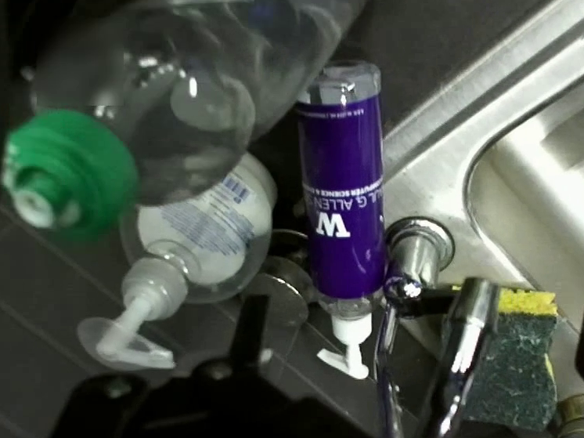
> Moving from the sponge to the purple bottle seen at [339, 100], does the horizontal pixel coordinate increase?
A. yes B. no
B
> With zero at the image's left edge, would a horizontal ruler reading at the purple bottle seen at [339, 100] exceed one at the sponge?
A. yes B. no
B
